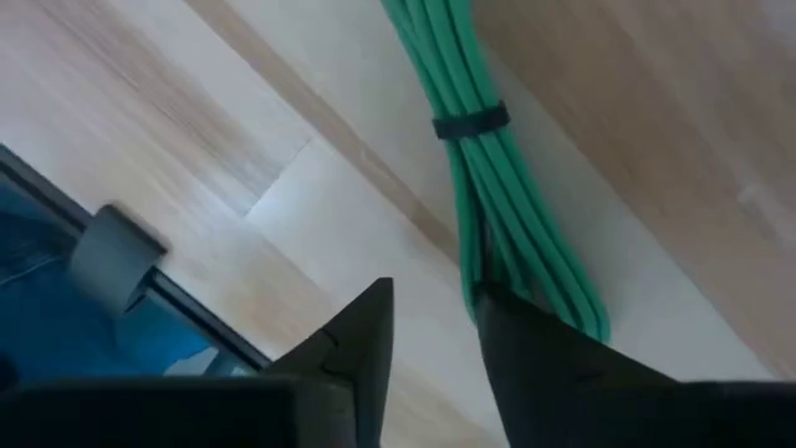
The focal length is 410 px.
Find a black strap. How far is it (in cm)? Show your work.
Pixel: (470, 122)
Opposite edges: (435, 132), (507, 113)
Apparent size = sqrt((507 - 435)^2 + (132 - 113)^2) = 74 px
Real size: about 1.5 cm
Distance from the camera = focal length * real size / apparent size = 410 * 1.5 / 74 = 8.3 cm
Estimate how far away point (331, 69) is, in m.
0.092
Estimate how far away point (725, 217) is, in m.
0.081
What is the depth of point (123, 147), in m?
0.129
